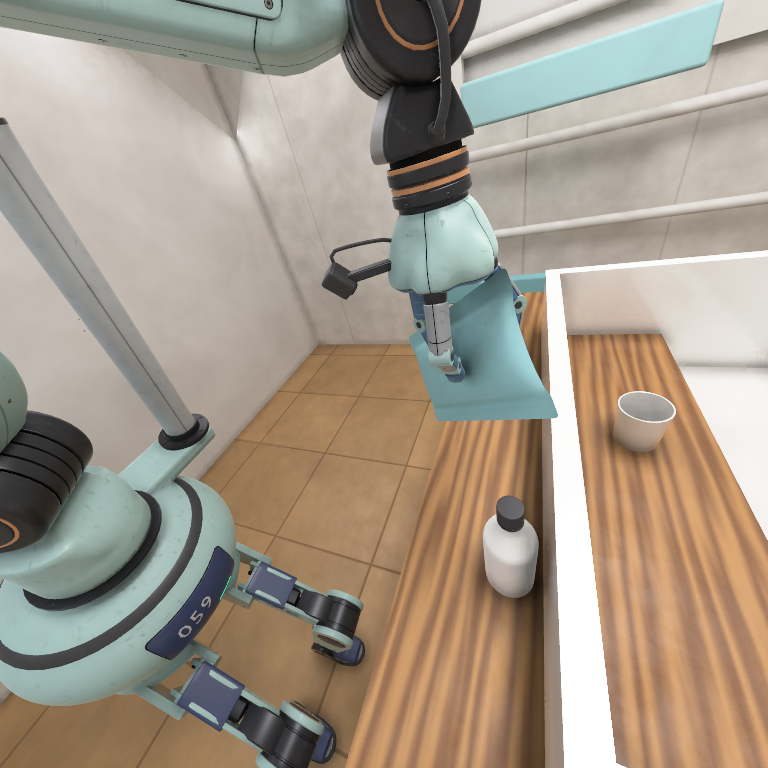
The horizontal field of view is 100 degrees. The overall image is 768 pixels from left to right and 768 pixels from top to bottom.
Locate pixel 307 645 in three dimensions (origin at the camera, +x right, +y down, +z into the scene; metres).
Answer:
(-0.245, 0.838, 1.027)

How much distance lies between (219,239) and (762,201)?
7.977 ft

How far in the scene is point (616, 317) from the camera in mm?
692

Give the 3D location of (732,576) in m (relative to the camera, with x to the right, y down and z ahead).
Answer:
(0.378, 0.209, 0.348)

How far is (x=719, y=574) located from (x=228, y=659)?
131.3cm

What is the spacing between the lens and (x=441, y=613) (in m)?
0.381

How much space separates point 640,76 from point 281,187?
171.5 cm

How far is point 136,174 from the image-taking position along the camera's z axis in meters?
1.398

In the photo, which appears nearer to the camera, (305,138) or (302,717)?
(302,717)

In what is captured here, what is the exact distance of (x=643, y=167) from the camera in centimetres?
135.2

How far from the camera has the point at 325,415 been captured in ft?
6.294

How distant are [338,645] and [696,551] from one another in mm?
687

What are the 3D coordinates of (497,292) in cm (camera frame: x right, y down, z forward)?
(9.8, -7.9, 27.7)

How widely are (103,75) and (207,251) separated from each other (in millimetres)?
703

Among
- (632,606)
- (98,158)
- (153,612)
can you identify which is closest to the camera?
(632,606)

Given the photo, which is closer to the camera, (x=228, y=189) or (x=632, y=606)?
(x=632, y=606)

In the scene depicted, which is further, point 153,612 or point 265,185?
point 265,185

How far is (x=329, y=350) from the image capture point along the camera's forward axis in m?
2.546

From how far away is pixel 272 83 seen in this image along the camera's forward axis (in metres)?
1.612

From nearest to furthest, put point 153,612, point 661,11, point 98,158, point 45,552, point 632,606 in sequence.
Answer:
1. point 632,606
2. point 45,552
3. point 153,612
4. point 661,11
5. point 98,158

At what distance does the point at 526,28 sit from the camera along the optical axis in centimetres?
115.5

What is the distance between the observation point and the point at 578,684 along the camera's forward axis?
0.681 feet

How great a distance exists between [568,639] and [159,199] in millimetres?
2011
